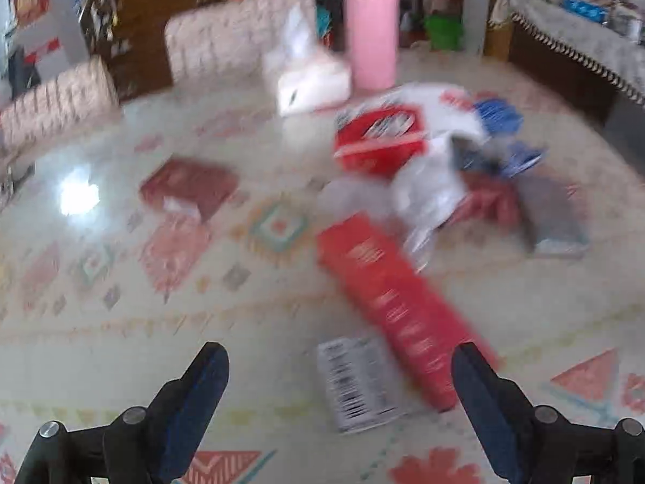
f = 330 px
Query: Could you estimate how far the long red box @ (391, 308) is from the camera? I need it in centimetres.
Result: 18.3 centimetres
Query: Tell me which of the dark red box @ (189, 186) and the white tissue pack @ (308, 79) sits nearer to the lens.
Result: the dark red box
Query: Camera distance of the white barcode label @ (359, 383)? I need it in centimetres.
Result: 14.8 centimetres
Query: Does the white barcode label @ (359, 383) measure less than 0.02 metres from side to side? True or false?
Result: false
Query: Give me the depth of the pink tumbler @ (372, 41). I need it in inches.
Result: 14.1 inches
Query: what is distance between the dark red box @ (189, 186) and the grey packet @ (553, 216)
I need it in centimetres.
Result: 32.2 centimetres
